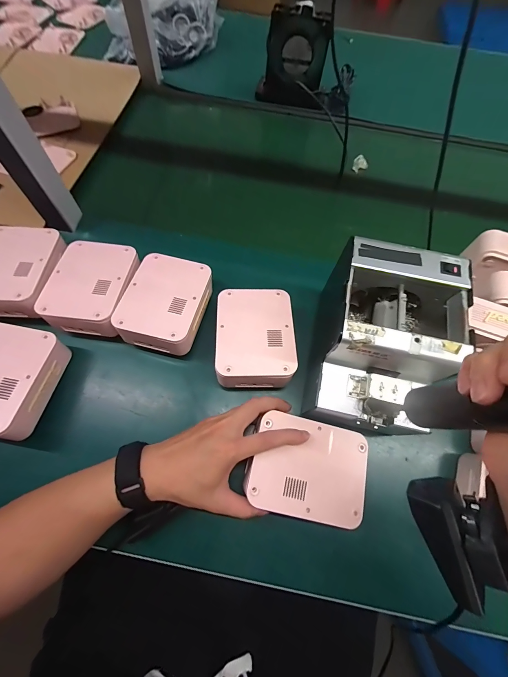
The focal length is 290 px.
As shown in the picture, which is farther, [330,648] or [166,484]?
[330,648]

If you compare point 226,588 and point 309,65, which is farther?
point 309,65

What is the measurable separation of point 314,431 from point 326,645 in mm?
305

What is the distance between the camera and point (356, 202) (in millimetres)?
583

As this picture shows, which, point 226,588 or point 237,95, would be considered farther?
point 237,95

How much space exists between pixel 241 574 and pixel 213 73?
1.004 meters

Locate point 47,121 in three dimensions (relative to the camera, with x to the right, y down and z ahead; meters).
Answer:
(-0.390, -0.411, 0.547)

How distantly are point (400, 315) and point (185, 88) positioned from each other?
0.729m

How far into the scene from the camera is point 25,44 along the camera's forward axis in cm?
66.3

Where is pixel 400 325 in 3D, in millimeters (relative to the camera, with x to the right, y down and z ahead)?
(147, -13, 291)

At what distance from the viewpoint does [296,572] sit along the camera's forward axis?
34.1 centimetres

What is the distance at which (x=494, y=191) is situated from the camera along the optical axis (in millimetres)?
649

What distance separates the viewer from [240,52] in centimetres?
74.1

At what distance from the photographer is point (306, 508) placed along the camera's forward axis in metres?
0.299

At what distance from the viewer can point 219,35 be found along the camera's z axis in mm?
745

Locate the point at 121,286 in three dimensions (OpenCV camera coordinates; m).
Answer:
(-0.176, -0.070, 0.384)

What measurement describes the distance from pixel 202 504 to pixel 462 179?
2.621 feet

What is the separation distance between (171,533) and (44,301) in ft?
1.062

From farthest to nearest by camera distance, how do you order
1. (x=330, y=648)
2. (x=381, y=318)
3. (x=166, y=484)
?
1. (x=330, y=648)
2. (x=381, y=318)
3. (x=166, y=484)

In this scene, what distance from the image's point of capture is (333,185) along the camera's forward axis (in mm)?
577

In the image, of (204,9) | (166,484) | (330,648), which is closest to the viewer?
(166,484)

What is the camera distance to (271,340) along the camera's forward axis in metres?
0.361

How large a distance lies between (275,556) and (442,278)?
0.368m
